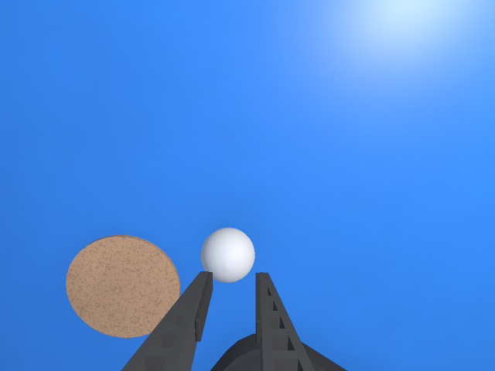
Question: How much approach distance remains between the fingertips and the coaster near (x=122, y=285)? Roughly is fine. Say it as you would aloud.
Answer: Eight centimetres.

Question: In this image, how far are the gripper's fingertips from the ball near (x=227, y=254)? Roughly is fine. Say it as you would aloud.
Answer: Six centimetres.

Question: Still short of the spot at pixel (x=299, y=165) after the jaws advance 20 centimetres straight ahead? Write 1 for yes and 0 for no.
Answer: 0

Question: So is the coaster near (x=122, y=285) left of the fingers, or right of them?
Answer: Left.

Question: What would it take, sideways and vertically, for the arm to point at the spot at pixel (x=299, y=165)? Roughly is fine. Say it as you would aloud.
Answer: Four centimetres right, four centimetres up.

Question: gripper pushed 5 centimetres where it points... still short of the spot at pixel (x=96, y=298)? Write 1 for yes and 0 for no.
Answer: 1

